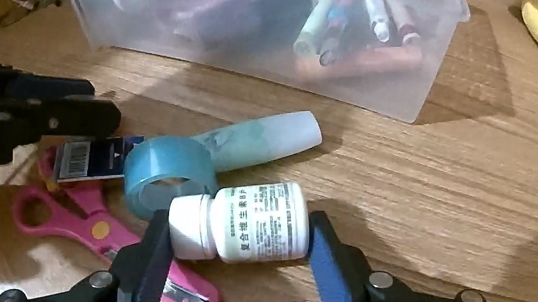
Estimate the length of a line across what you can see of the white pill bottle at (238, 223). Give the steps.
Real span ≈ 2.7 cm
Edge pixels: (235, 187), (242, 261)
Apparent span = sqrt((242 - 235)^2 + (261 - 187)^2) = 74 px
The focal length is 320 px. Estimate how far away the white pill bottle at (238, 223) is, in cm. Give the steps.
Depth = focal length * real span / apparent span = 320 * 2.7 / 74 = 11.7 cm
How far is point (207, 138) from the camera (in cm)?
15.4
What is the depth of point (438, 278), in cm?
10.7
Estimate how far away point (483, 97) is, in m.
0.17
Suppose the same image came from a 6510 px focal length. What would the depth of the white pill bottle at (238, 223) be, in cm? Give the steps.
Depth = focal length * real span / apparent span = 6510 * 2.7 / 74 = 237.5 cm
